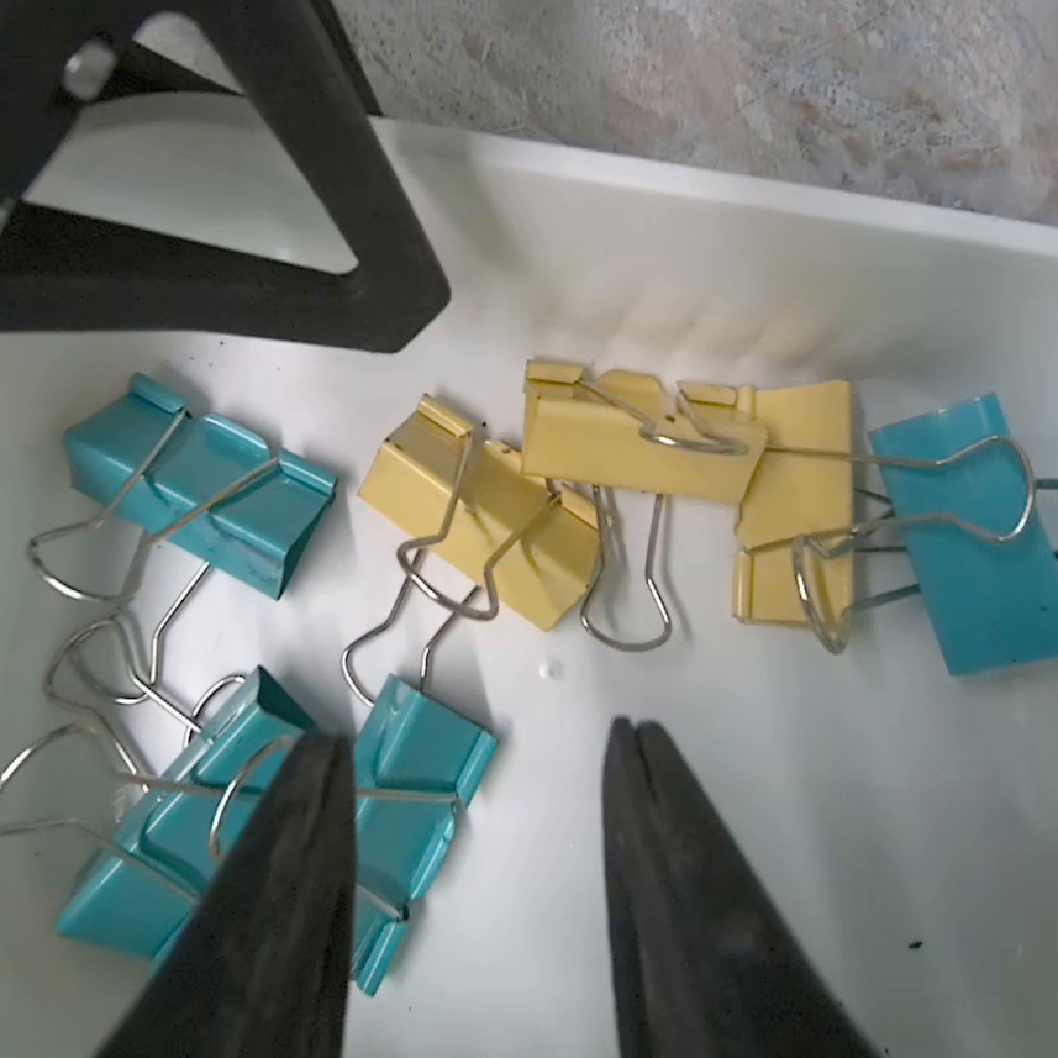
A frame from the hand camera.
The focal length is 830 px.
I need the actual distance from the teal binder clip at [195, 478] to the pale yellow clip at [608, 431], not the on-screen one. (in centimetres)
8.9
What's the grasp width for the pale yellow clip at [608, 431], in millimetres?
25
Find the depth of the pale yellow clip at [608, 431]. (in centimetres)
17.9
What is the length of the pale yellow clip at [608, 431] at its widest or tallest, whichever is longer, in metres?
0.052
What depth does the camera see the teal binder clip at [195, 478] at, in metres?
0.180
